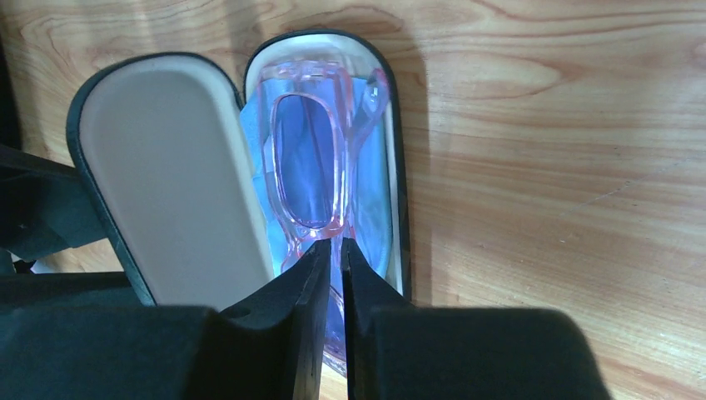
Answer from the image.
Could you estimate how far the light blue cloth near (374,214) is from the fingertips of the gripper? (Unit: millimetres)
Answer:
My estimate: 21 mm.
